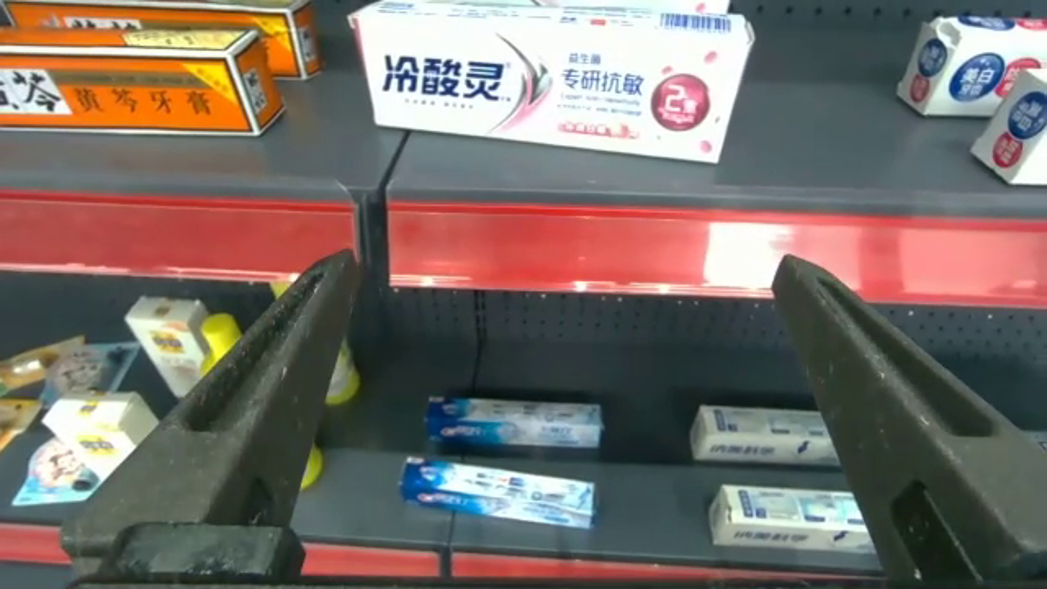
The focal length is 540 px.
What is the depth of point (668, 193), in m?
0.247
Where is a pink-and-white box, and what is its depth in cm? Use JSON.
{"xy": [553, 80], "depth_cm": 26.4}
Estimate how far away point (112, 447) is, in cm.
50.8
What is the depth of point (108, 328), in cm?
75.1
